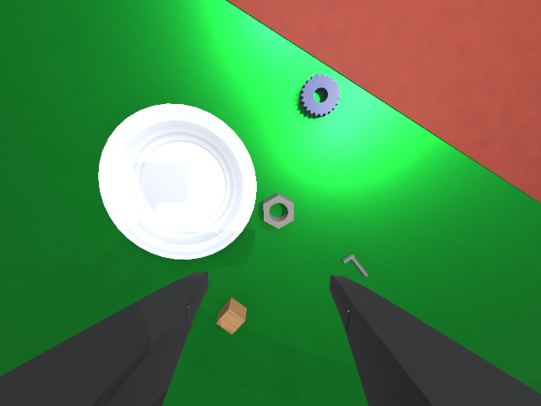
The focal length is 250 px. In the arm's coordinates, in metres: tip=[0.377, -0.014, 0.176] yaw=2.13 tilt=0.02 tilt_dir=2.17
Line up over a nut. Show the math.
Nut: at (281, 219)
Going straight down, the gripper lands at: (267, 212)
Offset right in the picture ≈ 0.014 m
Offset up in the picture ≈ -0.009 m
Picture right, in the arm's axes = (cos(yaw), sin(yaw)) = (cos(2.13), sin(2.13)) = (-0.531, 0.848)
Picture up, in the arm's axes = (-sin(yaw), cos(yaw)) = (-0.848, -0.531)
Move = offset right · picture right + offset up · picture up = 0.014 · (-0.531, 0.848) + (-0.009) · (-0.848, -0.531) = (0.000, 0.017) m
Target = tip + move = (0.377, -0.014) + (0.000, 0.017) = (0.377, 0.003) m
Length of the move = √(0.000² + 0.017²) = 0.017 m
Lined up before the move (within 0.02 m)? 0.017 < 0.02, so yes
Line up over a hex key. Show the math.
Hex key: at (356, 263)
Going straight down, the gripper lands at: (267, 212)
Offset right in the picture ≈ 0.105 m
Offset up in the picture ≈ -0.062 m
Picture right, in the arm's axes = (cos(yaw), sin(yaw)) = (cos(2.13), sin(2.13)) = (-0.531, 0.848)
Picture up, in the arm's axes = (-sin(yaw), cos(yaw)) = (-0.848, -0.531)
Move = offset right · picture right + offset up · picture up = 0.105 · (-0.531, 0.848) + (-0.062) · (-0.848, -0.531) = (-0.003, 0.122) m
Target = tip + move = (0.377, -0.014) + (-0.003, 0.122) = (0.374, 0.108) m
Length of the move = √((-0.003)² + 0.122²) = 0.122 m
Lined up before the move (within 0.02 m)? 0.122 ≥ 0.02, so no
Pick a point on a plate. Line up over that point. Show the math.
Plate: at (177, 181)
Going straight down, the gripper lands at: (267, 212)
Offset right in the picture ≈ -0.100 m
Offset up in the picture ≈ 0.029 m
Picture right, in the arm's axes = (cos(yaw), sin(yaw)) = (cos(2.13), sin(2.13)) = (-0.531, 0.848)
Picture up, in the arm's axes = (-sin(yaw), cos(yaw)) = (-0.848, -0.531)
Move = offset right · picture right + offset up · picture up = -0.100 · (-0.531, 0.848) + 0.029 · (-0.848, -0.531) = (0.029, -0.100) m
Target = tip + move = (0.377, -0.014) + (0.029, -0.100) = (0.406, -0.114) m
Length of the move = √(0.029² + (-0.100)²) = 0.104 m
Lined up before the move (within 0.02 m)? 0.104 ≥ 0.02, so no
